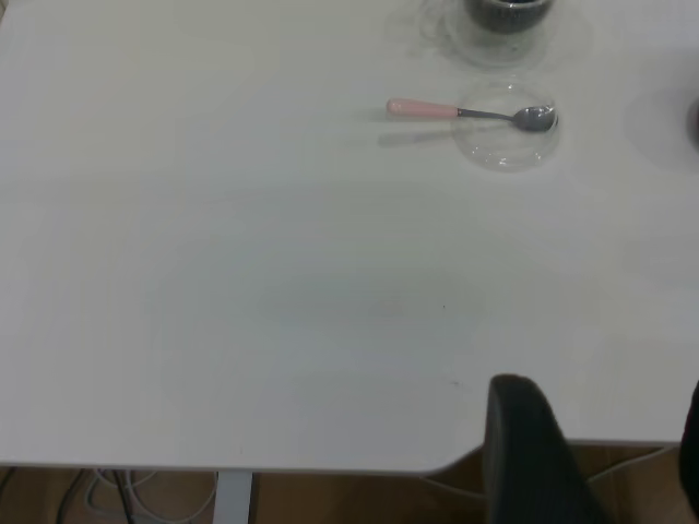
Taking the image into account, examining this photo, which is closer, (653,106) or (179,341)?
(179,341)

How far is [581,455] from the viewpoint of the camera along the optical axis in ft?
3.867

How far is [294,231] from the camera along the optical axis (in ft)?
1.728

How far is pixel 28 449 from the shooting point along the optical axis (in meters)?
0.459

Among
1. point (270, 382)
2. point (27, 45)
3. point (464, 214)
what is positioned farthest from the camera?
point (27, 45)

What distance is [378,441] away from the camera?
456 mm

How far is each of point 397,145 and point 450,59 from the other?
10.4 centimetres

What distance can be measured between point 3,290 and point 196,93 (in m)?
0.225

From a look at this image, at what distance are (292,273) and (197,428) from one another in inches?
5.19

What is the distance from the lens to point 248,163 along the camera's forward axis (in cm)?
55.5

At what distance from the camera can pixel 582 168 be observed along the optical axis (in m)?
0.544

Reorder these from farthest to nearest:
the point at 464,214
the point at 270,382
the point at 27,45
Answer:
the point at 27,45 → the point at 464,214 → the point at 270,382

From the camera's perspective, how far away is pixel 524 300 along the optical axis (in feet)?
1.631

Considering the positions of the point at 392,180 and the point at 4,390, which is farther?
the point at 392,180

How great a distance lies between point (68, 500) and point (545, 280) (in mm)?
997

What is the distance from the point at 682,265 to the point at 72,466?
0.458m

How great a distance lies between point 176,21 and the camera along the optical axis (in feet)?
2.048

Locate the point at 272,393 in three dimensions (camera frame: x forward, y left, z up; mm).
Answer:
(472, 60, -87)

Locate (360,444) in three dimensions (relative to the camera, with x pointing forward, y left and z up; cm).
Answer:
(45.5, -0.3, -11.9)

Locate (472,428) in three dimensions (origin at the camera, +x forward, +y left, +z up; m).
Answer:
(0.458, -0.079, -0.109)

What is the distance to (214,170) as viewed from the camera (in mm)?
552

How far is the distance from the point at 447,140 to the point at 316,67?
138 mm

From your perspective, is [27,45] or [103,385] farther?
[27,45]
